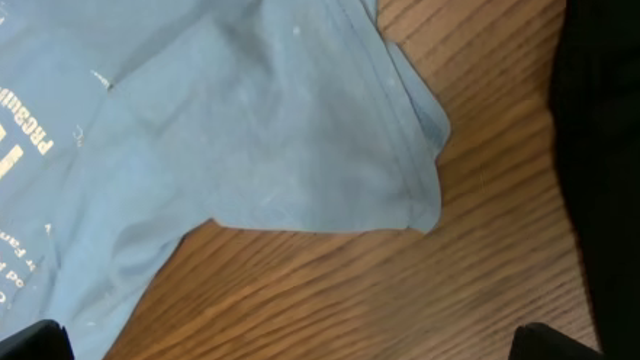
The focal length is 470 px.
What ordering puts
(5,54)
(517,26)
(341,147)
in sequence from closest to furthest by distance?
1. (517,26)
2. (341,147)
3. (5,54)

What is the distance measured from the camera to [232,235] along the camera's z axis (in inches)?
10.71

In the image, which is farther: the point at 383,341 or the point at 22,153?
the point at 22,153

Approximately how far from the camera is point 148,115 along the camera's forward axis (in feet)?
0.88

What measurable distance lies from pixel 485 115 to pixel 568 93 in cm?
3.6

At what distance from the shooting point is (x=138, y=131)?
0.889 ft

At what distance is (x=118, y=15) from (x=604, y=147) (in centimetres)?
25.9

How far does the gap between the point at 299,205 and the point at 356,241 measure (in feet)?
0.12

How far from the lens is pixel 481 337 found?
0.834ft

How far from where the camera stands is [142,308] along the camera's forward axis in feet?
0.97

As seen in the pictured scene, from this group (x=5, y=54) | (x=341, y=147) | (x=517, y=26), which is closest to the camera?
(x=517, y=26)

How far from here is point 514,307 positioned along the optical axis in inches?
9.74

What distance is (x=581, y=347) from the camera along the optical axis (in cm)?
8.2

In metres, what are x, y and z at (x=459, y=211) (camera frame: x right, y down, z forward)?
(0.070, 0.016, 0.243)

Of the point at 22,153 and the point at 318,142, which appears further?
the point at 22,153

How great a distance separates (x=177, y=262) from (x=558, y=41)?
23.4 cm

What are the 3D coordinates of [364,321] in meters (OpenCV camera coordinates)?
(0.025, 0.079, 0.266)

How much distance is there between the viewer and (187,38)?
0.25 m

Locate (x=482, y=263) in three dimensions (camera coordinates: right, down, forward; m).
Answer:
(0.082, 0.043, 0.246)

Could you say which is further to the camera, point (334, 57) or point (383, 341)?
point (383, 341)

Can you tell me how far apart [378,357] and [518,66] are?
0.559 ft

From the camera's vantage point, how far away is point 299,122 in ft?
0.82

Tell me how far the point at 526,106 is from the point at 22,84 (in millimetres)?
290
